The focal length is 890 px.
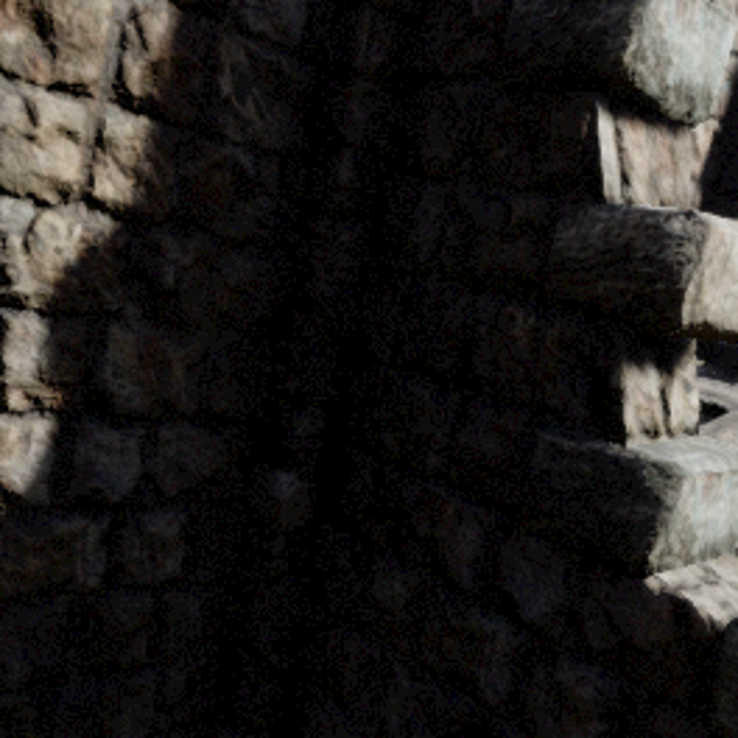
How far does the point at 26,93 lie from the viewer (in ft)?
12.5

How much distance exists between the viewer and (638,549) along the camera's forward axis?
11.6 feet

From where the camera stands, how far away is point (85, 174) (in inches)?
160

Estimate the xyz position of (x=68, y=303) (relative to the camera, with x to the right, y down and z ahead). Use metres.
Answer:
(-1.38, -0.27, 4.10)

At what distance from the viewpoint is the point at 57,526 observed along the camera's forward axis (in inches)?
167

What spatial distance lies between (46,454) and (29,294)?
0.75 metres

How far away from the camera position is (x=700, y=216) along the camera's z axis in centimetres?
363

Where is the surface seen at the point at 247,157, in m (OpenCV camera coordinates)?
(-0.62, -1.01, 4.62)

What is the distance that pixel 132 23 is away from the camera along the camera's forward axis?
409cm

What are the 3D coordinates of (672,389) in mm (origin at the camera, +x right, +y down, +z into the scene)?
(1364, 130, 4163)

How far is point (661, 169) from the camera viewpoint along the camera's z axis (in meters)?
4.30

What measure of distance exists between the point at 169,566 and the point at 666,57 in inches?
134

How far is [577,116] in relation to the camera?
4.06 m

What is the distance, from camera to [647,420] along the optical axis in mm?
3898
